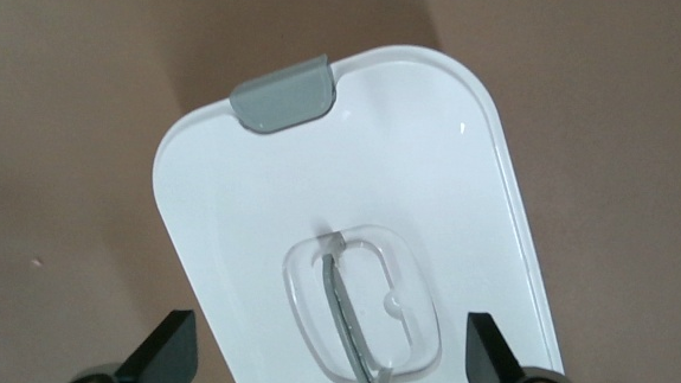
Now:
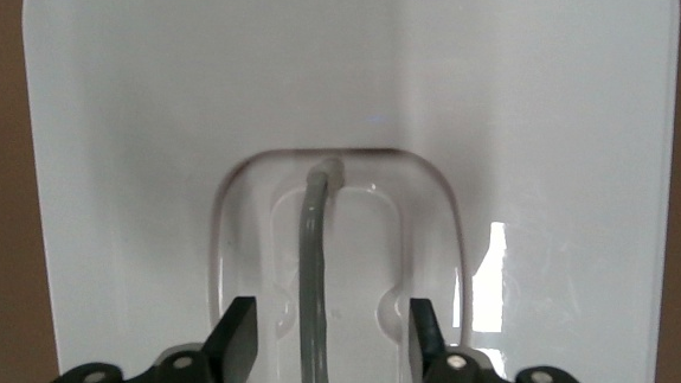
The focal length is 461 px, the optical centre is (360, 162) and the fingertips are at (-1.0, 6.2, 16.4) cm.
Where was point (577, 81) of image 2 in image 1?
[447, 169]
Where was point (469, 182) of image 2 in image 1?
[409, 232]
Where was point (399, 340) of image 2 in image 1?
[401, 319]
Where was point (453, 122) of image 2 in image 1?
[390, 205]
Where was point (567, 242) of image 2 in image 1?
[470, 248]
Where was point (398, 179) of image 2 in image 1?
[375, 237]
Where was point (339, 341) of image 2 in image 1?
[368, 326]
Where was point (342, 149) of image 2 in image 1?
[340, 231]
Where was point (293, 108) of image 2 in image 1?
[307, 217]
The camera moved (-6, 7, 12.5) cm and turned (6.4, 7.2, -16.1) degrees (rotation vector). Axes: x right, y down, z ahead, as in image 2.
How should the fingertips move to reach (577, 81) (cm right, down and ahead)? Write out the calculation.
In image 1: (447, 169)
Lens distortion: small
Corrected for the turn = (447, 169) rotated by (-6.4, -7.2, 16.1) degrees = (377, 235)
Shift in x = 377 - 577 = -200 px
Pixels from centre = 377 - 360 = 17 px
Depth = (focal length * move right - pixels from centre * move ahead) / shift = (461 * (-6) - 17 * 12.5) / (-200) = (-2766 - 212.5) / (-200) = -2978.5 / (-200) = 14.9 cm
Right of the camera = (x - centre x) * depth / focal length = (577 - 360) * 14.9 / 461 = 7.0 cm
Down from the camera = (y - centre y) * depth / focal length = (81 - 162) * 14.9 / 461 = -2.6 cm
Offset = (right, down, depth) - fingertips = (7.0, -2.6, 14.9) - (-1.0, 6.2, 16.4) = (8.0, -8.8, -1.5) cm
Between the fingers? no
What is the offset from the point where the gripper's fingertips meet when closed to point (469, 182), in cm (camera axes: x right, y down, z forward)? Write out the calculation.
In image 1: (409, 232)
Lens distortion: small
Corrected for the turn = (409, 232) rotated by (-6.4, -7.2, 16.1) degrees = (323, 288)
Shift in x = 323 - 469 = -146 px
Pixels from centre = 323 - 360 = -37 px
Depth = (focal length * move right - pixels from centre * move ahead) / shift = (461 * (-6) - (-37) * 12.5) / (-146) = (-2766 - (-462.5)) / (-146) = -2303.5 / (-146) = 15.8 cm
Right of the camera = (x - centre x) * depth / focal length = (469 - 360) * 15.8 / 461 = 3.7 cm
Down from the camera = (y - centre y) * depth / focal length = (182 - 162) * 15.8 / 461 = 0.7 cm
Offset = (right, down, depth) - fingertips = (3.7, 0.7, 15.8) - (-1.0, 6.2, 16.4) = (4.7, -5.5, -0.6) cm
Between the fingers? no
